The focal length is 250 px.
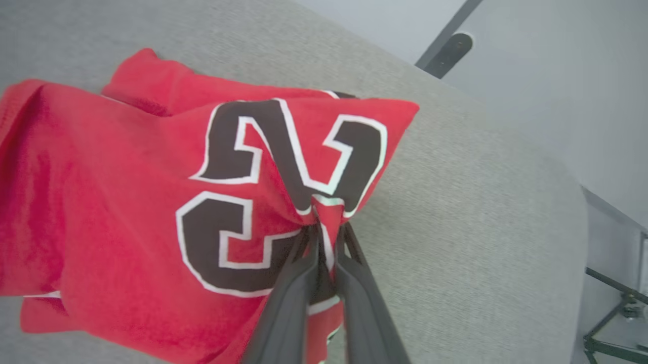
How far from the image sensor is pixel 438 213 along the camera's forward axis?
0.235 metres

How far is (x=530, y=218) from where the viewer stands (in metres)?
0.264

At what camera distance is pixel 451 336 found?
0.714 ft

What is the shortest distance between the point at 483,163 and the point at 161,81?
1.021 ft

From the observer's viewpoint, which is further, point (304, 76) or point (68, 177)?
point (304, 76)

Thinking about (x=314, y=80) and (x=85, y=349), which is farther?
(x=314, y=80)

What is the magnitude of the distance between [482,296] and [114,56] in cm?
37.7

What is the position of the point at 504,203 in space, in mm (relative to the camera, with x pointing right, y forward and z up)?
(192, 260, -22)

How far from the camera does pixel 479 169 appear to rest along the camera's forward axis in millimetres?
262

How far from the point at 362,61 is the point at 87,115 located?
0.236 meters

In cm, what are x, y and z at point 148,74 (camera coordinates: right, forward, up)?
(-13.4, 18.6, 8.4)

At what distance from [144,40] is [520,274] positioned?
40.4 cm

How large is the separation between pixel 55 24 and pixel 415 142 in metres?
0.326

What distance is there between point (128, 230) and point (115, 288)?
0.036 meters

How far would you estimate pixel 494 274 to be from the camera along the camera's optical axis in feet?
0.775

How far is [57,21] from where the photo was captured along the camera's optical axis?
185mm

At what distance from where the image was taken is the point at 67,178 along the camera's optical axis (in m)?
0.162

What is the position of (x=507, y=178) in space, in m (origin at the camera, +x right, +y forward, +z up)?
(0.203, 0.270, 0.005)

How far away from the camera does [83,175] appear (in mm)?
160

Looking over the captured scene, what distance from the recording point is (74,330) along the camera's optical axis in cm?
15.0

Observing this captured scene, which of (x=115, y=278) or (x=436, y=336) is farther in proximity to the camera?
(x=436, y=336)
